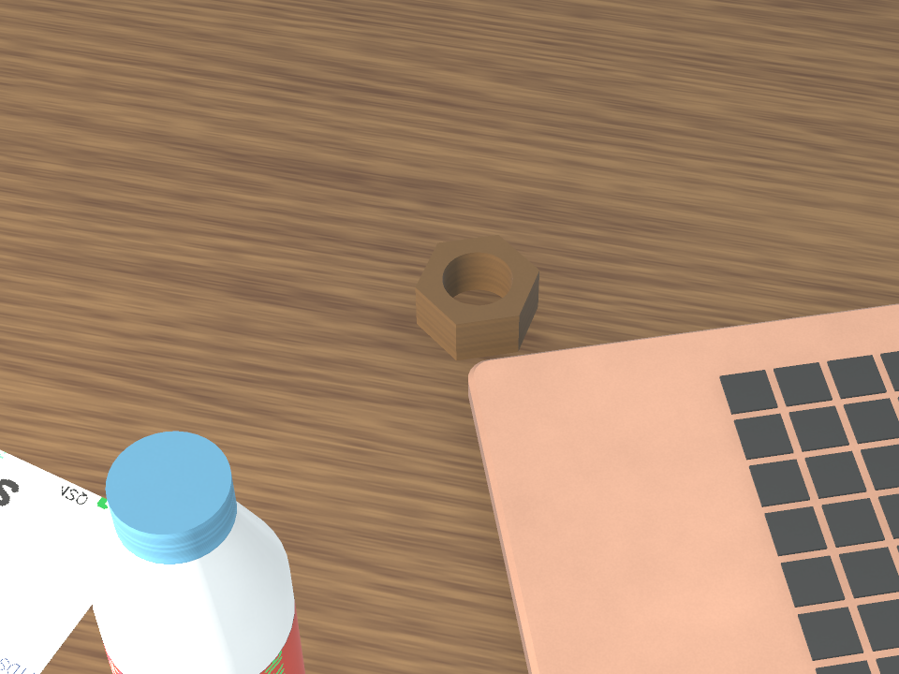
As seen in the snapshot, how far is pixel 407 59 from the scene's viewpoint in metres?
0.752

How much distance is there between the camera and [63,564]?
60.0 centimetres

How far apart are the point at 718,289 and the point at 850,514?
0.368 feet

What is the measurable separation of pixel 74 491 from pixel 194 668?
17.3 centimetres

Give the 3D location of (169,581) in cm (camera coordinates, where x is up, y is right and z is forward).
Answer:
(-5.9, -6.8, 44.7)

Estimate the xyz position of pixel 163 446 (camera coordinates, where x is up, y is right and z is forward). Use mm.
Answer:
(-26, -69, 447)

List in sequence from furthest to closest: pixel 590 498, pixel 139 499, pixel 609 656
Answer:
pixel 590 498, pixel 609 656, pixel 139 499

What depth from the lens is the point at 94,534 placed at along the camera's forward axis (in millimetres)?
607

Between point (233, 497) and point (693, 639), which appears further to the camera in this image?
point (693, 639)

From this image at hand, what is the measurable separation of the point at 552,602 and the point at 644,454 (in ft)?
0.213

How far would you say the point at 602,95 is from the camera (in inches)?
29.00

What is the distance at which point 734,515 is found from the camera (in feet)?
1.952

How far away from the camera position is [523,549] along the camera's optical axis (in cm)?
58.8

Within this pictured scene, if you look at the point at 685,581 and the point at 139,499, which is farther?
the point at 685,581

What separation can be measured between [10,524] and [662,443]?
21.7cm

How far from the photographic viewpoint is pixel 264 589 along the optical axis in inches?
18.23

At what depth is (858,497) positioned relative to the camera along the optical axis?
59.9cm

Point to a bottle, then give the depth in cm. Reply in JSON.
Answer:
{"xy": [190, 569], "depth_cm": 44.6}
